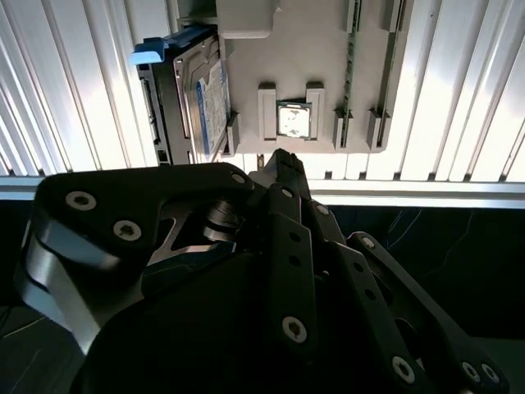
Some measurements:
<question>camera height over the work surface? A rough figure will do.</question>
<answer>The camera is 339 mm above the work surface.</answer>
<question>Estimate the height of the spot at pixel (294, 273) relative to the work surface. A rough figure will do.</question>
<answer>Relative to the work surface, the height of the spot at pixel (294, 273) is 281 mm.</answer>
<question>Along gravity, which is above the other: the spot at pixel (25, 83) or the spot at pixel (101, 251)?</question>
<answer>The one that's higher is the spot at pixel (101, 251).</answer>
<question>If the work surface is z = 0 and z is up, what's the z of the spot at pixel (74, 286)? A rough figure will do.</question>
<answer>The spot at pixel (74, 286) is 294 mm above the work surface.</answer>
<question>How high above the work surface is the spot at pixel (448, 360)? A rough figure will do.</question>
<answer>Measured up from the work surface, the spot at pixel (448, 360) is at 290 mm.</answer>
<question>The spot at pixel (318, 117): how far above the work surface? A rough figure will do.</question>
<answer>Measured up from the work surface, the spot at pixel (318, 117) is at 15 mm.</answer>
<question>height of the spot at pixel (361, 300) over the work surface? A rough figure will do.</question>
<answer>Measured up from the work surface, the spot at pixel (361, 300) is at 284 mm.</answer>
